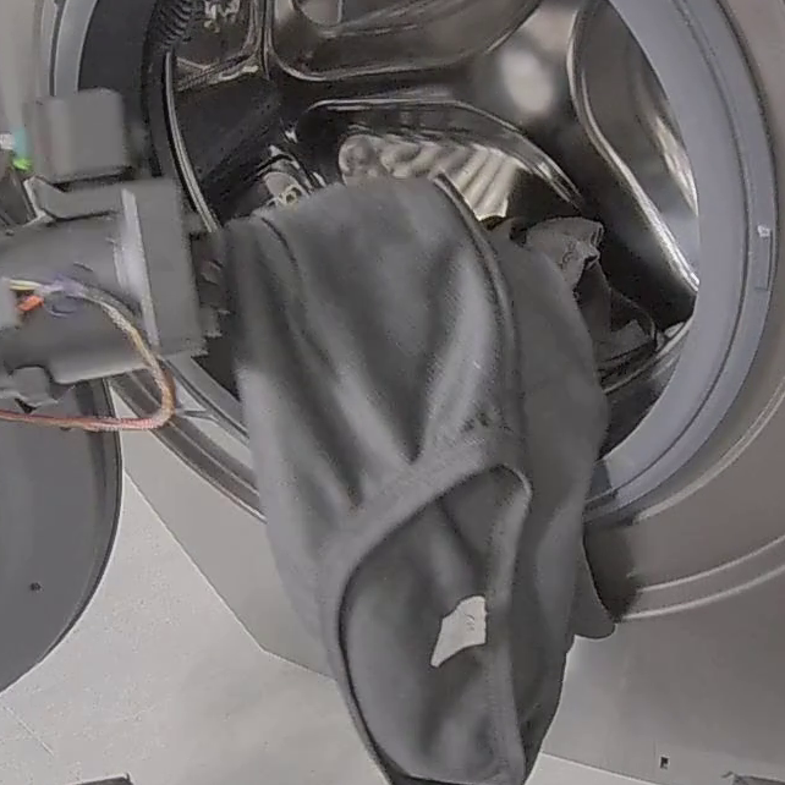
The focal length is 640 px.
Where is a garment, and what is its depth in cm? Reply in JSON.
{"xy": [416, 435], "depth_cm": 22.3}
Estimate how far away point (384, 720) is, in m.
0.25
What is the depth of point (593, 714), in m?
0.42
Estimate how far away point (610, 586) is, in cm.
32.3
